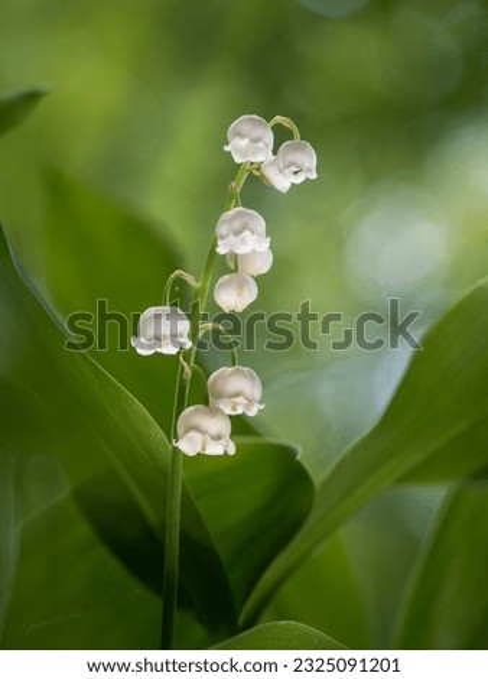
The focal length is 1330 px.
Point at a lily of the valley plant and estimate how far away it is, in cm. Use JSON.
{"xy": [227, 293], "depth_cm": 18.1}
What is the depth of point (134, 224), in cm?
21.8
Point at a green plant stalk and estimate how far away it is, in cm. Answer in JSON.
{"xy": [179, 406], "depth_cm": 17.9}
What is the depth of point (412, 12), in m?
0.279
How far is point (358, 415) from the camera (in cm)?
24.9
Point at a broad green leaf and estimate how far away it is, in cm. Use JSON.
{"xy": [251, 506], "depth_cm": 19.2}
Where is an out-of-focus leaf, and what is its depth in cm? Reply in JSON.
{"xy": [109, 282], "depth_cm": 21.6}
